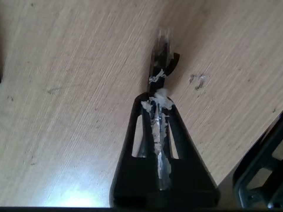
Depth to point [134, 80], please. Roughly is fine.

about 12 centimetres

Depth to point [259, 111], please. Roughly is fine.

about 14 centimetres

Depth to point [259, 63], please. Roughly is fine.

about 12 centimetres

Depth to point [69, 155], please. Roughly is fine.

about 14 centimetres

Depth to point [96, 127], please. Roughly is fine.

about 13 centimetres

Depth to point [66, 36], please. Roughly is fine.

about 11 centimetres

